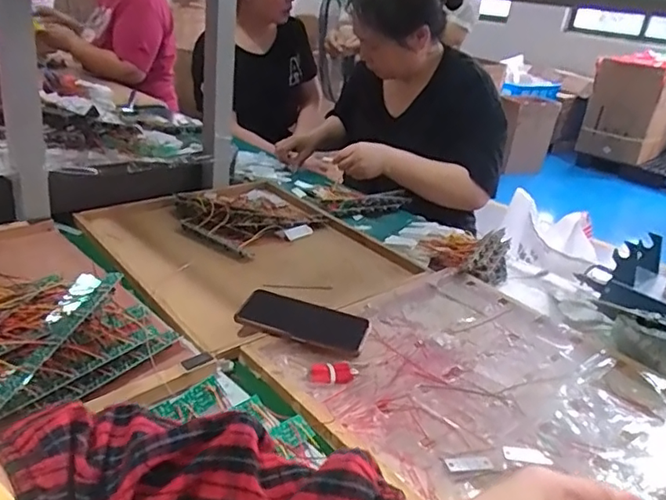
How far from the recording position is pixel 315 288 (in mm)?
837

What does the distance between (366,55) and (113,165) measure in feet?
1.828

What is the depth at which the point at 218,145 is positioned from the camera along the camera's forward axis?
1.050m

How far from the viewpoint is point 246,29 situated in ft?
4.869

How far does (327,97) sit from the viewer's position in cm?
215.8

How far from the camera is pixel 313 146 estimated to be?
1346mm

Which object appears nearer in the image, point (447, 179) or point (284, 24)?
point (447, 179)

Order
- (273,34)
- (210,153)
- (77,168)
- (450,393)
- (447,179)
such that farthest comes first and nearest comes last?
(273,34) → (447,179) → (210,153) → (77,168) → (450,393)

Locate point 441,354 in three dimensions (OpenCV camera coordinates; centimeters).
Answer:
(13.6, 13.1, 69.7)

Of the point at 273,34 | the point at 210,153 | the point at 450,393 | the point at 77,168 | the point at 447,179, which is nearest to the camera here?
the point at 450,393

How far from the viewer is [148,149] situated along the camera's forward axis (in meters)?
1.105

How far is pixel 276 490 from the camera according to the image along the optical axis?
281 millimetres

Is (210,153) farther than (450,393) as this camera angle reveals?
Yes

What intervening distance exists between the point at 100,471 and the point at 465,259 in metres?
0.701

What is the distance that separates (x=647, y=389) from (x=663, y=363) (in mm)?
75

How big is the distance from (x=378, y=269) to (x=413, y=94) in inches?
18.94

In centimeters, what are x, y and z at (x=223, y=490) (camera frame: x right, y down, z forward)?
(-5.5, 12.1, 28.1)

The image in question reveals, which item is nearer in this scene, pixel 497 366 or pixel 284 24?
pixel 497 366

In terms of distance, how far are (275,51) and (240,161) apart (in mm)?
566

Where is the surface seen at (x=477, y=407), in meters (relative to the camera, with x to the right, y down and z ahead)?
(0.158, 0.171, 0.607)

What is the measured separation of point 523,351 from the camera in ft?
2.330

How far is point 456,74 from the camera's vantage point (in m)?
1.159

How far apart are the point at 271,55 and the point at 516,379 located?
1248 millimetres
